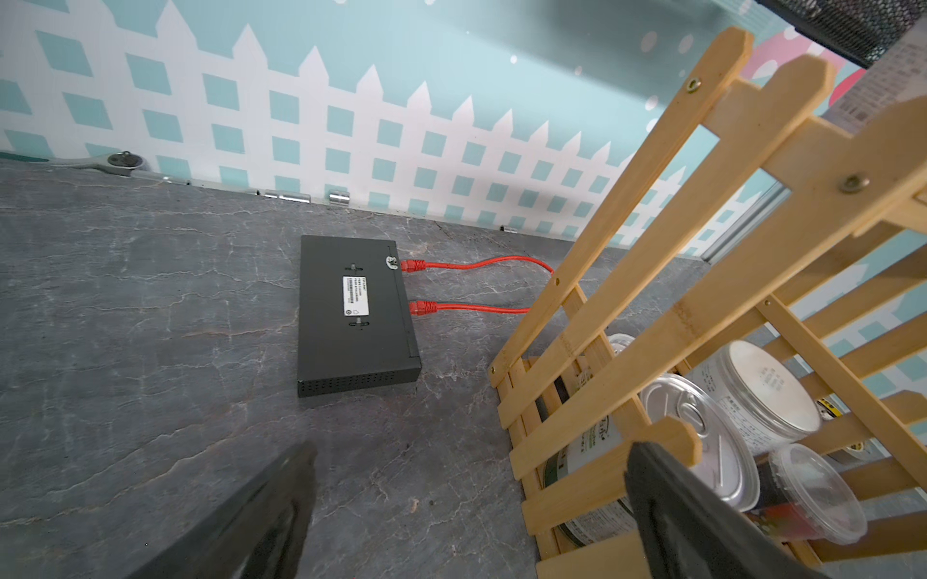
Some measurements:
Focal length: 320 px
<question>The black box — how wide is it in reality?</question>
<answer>0.097 metres.</answer>
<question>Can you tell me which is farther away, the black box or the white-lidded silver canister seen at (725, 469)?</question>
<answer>The black box.</answer>
